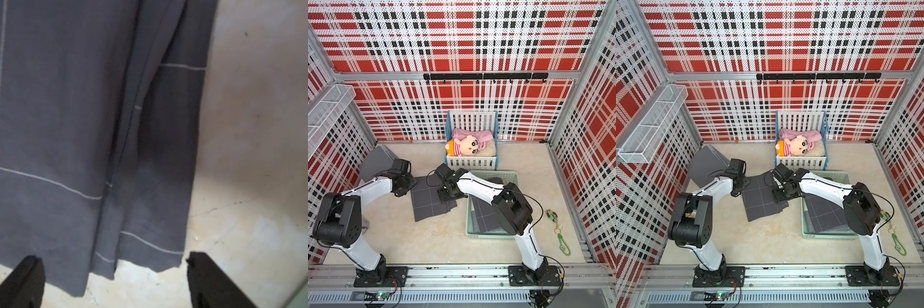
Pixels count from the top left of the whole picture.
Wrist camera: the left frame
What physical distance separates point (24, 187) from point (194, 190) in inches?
4.01

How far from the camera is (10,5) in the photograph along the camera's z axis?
10.4cm

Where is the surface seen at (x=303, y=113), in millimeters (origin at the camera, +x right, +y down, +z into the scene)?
(75, -20, 135)

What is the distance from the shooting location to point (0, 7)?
0.104m

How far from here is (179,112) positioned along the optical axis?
12.9cm

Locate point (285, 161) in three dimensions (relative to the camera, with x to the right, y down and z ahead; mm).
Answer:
(69, 3, 140)

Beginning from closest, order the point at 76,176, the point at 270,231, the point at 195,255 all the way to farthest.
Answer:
the point at 195,255
the point at 76,176
the point at 270,231

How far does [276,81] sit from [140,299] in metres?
0.149

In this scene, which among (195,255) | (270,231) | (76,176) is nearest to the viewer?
(195,255)

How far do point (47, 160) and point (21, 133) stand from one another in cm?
2.0

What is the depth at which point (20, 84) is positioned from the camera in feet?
0.368

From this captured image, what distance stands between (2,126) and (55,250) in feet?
0.260

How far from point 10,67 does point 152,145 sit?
0.089 m

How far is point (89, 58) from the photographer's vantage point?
0.107m

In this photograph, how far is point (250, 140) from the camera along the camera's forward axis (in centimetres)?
13.7

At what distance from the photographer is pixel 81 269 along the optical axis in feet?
0.456

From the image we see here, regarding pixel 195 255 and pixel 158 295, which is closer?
pixel 195 255

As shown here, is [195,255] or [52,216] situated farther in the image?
[52,216]

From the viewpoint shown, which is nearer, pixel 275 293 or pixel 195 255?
pixel 195 255

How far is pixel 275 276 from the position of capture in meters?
0.154

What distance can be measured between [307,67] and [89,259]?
0.154 m

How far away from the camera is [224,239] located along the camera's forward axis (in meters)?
0.150

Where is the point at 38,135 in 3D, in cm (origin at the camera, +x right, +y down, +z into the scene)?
(-6.5, -0.9, 11.8)
